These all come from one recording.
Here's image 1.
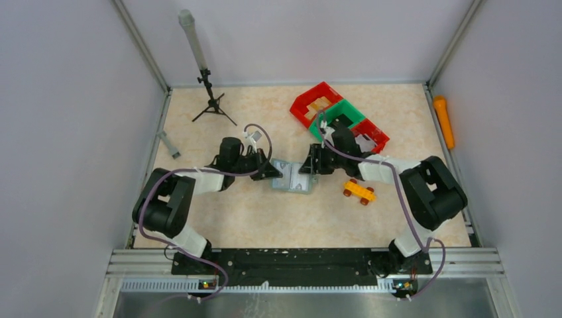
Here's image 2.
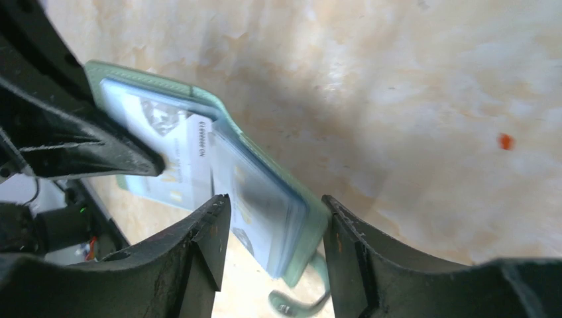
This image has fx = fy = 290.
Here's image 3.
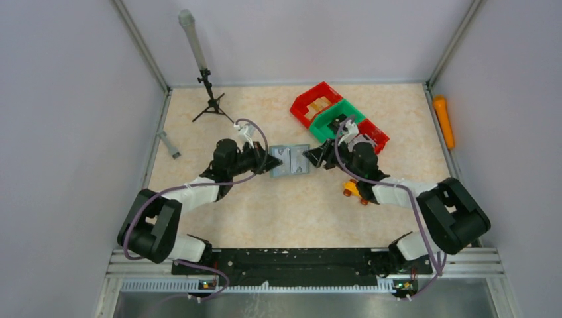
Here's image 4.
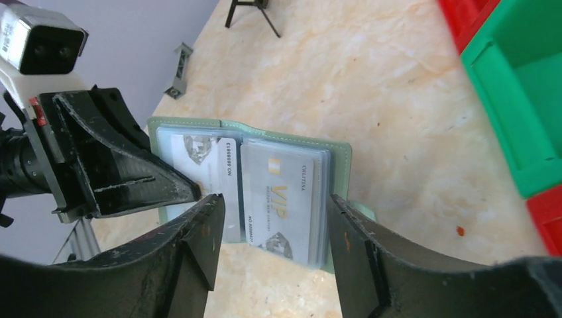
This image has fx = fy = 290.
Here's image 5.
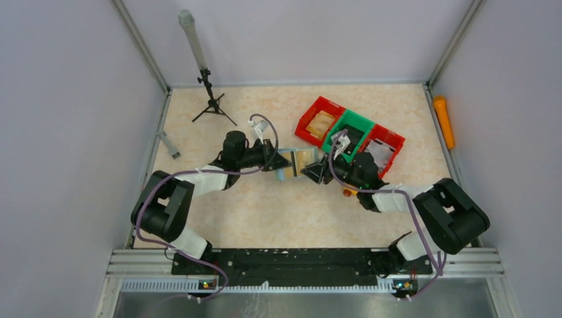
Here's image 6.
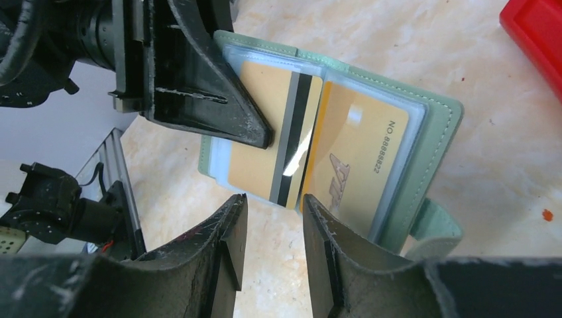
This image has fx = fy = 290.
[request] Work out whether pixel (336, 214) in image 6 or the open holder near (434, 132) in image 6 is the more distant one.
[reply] Pixel (336, 214) in image 6
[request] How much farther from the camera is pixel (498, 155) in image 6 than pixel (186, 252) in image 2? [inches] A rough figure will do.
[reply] 5 inches
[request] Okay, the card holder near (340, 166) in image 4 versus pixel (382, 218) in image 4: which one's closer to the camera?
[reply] The card holder near (340, 166) in image 4
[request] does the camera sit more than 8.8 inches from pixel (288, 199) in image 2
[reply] Nope
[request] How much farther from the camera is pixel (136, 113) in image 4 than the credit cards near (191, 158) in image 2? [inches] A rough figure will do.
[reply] 20 inches
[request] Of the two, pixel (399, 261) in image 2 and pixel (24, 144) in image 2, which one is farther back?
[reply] Pixel (24, 144) in image 2
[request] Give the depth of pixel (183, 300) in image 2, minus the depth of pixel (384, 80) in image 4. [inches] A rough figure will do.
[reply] -9 inches
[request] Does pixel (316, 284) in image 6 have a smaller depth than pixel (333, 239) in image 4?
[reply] Yep
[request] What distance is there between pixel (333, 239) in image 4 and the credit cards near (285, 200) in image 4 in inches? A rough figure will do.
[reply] ~3 inches
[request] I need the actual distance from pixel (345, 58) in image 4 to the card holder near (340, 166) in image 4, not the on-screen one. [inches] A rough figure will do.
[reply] ~9 inches
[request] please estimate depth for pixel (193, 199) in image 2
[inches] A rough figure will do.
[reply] ~8 inches
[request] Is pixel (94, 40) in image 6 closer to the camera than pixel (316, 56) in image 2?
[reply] Nope
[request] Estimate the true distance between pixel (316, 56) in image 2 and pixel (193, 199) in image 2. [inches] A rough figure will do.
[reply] ~5 inches
